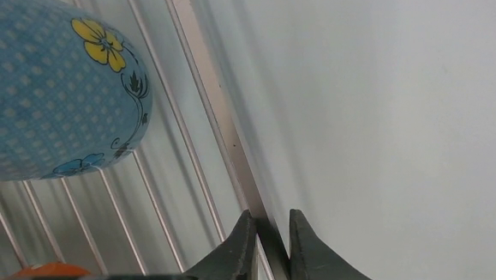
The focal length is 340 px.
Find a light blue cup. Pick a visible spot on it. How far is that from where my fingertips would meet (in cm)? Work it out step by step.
Where the fingertips would meet: at (270, 210), depth ~ 14.9 cm
Light blue cup: at (77, 98), depth ~ 12.8 cm
Ahead = object depth - fingertip depth = 12.8 - 14.9 = -2.1 cm
Right of the fingertips ~ -7.4 cm
Down from the fingertips ~ -4.5 cm
Distance = sqrt(ahead**2 + right**2 + down**2) = sqrt((-2.1)**2 + (-7.4)**2 + (-4.5)**2) = 8.9 cm
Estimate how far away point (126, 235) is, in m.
0.237
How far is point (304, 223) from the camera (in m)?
0.122
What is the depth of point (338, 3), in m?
0.210
